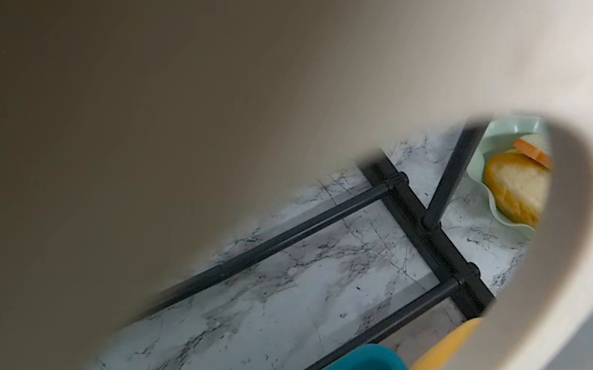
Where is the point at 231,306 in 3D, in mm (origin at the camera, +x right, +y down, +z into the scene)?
(-71, 132, 532)

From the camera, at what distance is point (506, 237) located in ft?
1.938

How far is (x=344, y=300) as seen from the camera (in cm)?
53.8

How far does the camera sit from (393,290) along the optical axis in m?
0.546

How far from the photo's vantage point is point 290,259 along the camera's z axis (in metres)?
0.566

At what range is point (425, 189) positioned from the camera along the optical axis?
2.069 ft

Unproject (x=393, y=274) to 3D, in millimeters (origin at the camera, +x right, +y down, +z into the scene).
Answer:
(129, 108, 557)

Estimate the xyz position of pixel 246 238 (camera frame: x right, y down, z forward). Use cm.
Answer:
(-5.9, 6.4, 58.0)

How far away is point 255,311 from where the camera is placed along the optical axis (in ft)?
1.734

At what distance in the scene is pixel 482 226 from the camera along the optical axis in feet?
1.969

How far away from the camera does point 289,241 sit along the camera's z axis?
0.576 meters

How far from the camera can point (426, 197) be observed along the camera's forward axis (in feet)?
2.039
